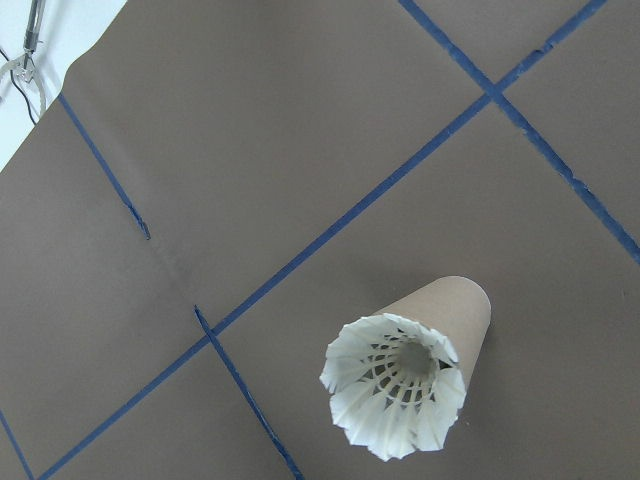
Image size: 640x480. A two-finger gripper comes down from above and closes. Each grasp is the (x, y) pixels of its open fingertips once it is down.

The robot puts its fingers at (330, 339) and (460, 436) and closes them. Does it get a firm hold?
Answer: Yes

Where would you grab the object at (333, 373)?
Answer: [[350, 309], [477, 421]]

